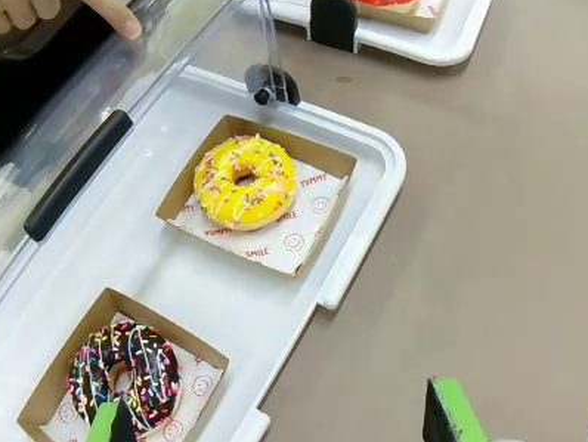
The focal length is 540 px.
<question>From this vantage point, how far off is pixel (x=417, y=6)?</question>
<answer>60.8 centimetres</answer>
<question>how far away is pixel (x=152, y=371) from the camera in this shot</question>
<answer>38.7 centimetres</answer>
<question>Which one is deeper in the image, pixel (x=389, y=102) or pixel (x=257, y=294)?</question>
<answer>pixel (x=389, y=102)</answer>
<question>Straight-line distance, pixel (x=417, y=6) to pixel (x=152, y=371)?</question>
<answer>50.8 centimetres</answer>
